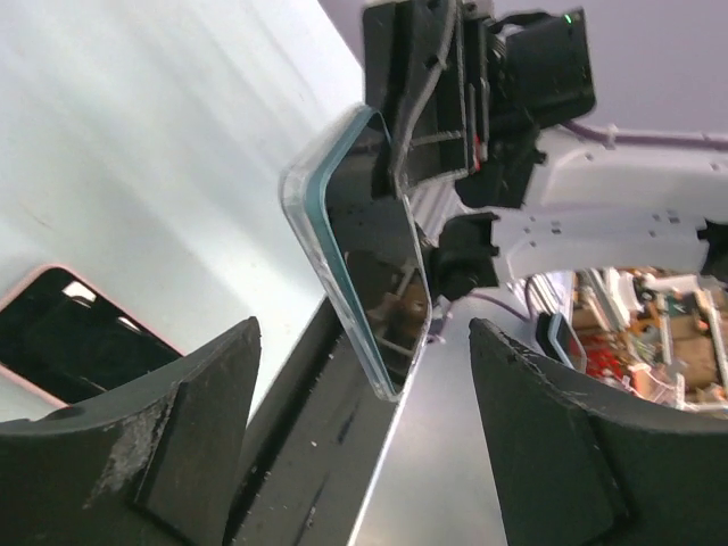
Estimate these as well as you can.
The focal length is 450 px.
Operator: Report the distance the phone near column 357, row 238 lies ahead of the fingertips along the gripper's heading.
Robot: 6cm
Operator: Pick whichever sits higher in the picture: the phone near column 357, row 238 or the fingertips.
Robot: the phone near column 357, row 238
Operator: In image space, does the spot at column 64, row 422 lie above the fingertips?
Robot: no
